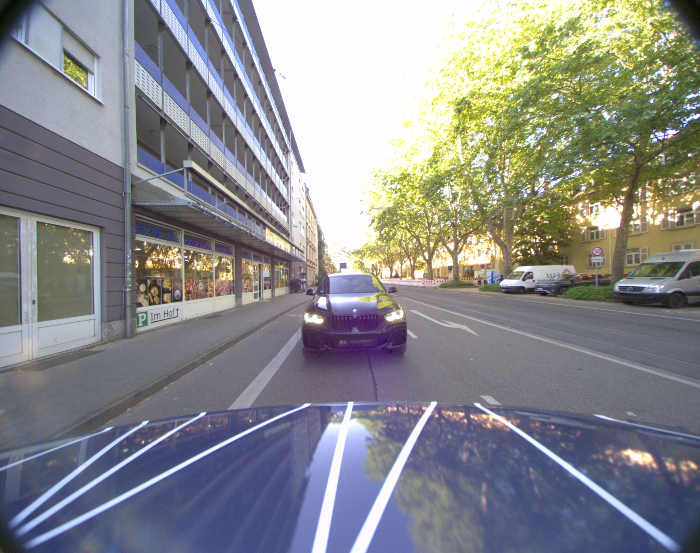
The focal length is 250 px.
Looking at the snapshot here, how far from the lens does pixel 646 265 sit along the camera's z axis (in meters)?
12.2

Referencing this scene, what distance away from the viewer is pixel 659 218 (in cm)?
2152

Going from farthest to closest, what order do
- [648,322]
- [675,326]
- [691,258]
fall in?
[691,258], [648,322], [675,326]

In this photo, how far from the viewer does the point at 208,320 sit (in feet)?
29.9

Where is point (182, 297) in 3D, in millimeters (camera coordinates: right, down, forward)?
(-5435, 606, 7929)

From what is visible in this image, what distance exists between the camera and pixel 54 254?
4.42m

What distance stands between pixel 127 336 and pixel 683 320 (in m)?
17.1

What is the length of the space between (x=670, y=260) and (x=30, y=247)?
21.5 meters

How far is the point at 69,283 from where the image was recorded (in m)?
4.66

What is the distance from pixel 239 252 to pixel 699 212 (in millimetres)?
33511

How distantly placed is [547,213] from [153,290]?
35731 millimetres

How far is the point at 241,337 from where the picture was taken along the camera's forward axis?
6.72 meters

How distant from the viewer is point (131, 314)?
5.84 m

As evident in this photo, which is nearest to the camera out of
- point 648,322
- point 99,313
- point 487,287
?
point 99,313

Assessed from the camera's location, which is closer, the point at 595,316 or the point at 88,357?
the point at 88,357

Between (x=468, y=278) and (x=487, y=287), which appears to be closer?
(x=487, y=287)

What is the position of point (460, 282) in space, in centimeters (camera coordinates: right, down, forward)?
(1495, 51, 3369)

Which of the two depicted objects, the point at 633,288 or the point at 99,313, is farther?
the point at 633,288

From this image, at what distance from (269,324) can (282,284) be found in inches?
501

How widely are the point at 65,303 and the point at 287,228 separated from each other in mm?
19731

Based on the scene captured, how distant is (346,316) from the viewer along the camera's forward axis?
4.23 meters

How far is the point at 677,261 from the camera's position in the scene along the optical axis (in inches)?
441

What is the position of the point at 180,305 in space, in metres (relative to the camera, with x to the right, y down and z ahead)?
(-5.41, 0.84, 7.77)
